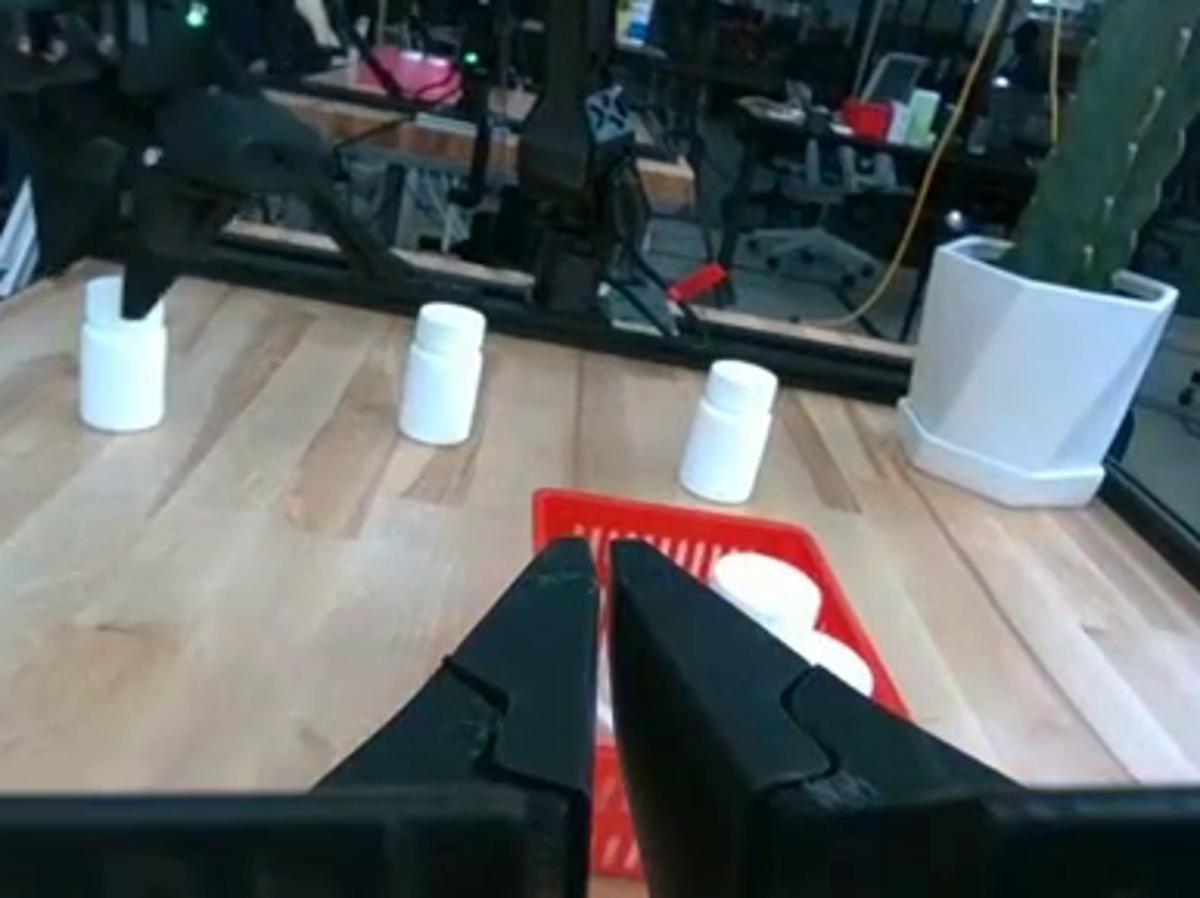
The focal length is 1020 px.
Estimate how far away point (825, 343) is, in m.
0.796
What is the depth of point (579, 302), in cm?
75.8
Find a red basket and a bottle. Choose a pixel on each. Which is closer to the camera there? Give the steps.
Red basket: pixel (688, 532), depth: about 39.7 cm
Bottle: pixel (446, 358), depth: about 54.3 cm
Compare the depths: 39.7 < 54.3
Closer: red basket
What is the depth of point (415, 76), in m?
1.987
